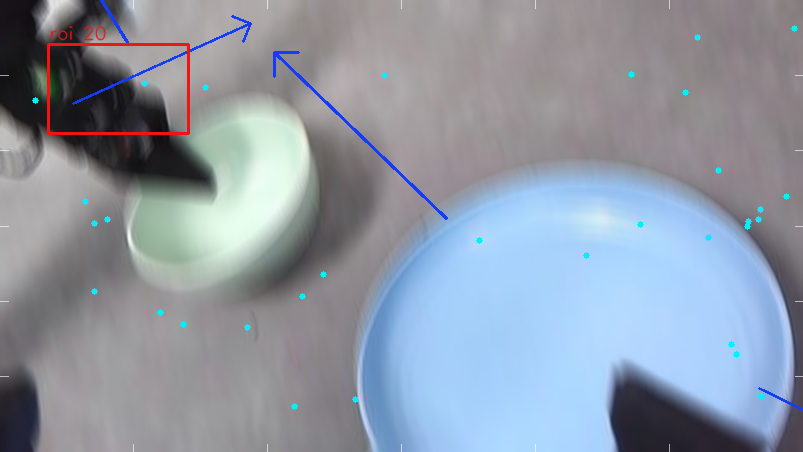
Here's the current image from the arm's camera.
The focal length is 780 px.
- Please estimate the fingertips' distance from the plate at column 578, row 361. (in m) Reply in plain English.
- The Euclidean distance from the gripper fingertips to the plate at column 578, row 361 is 0.287 m.
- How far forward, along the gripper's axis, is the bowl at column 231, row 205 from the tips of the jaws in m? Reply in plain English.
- The bowl at column 231, row 205 lies ahead of the gripper tips, along the gripper axis, by 0.406 m.
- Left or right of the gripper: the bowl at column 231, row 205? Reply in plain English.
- Relative to the gripper, the bowl at column 231, row 205 is on the left.
